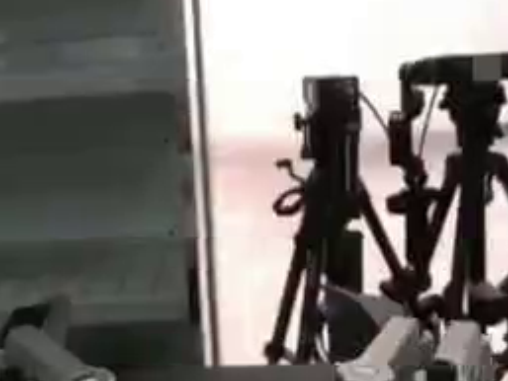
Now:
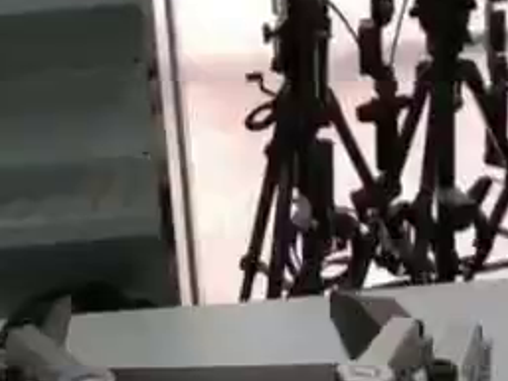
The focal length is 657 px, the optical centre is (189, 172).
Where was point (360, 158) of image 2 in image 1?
[390, 250]
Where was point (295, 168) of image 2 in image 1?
[323, 256]
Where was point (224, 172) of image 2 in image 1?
[251, 257]
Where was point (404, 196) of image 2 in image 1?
[433, 289]
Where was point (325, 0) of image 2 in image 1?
[356, 93]
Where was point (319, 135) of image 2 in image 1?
[348, 226]
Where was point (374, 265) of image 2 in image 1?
hidden
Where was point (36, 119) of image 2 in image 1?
[66, 196]
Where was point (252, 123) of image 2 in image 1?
[280, 208]
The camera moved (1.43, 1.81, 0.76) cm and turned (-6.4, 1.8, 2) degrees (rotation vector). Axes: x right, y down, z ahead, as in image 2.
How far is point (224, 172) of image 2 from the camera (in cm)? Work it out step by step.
Same point in image 1: (251, 257)
Lens distortion: small
With the camera's turn undone = (251, 257) rotated by (6.4, -1.8, -2) degrees = (231, 181)
Shift in y = 181 - 172 = 9 px, too small to triangulate
Depth by eye ≈ 157.8 cm
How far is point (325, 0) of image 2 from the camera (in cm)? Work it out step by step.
Same point in image 1: (356, 93)
Lens distortion: small
With the camera's turn undone = (356, 93) rotated by (6.4, -1.8, -2) degrees = (333, 13)
Shift in y = 13 - 0 = 13 px
Pixels from centre = 13 - 172 = -159 px
Depth = (focal length · move down - pixels from centre · move ahead) / shift = (657 · 1.81 - (-159) · 0.76) / 13 = (1189.17 - (-120.84)) / 13 = 1310.01 / 13 = 100.8 cm
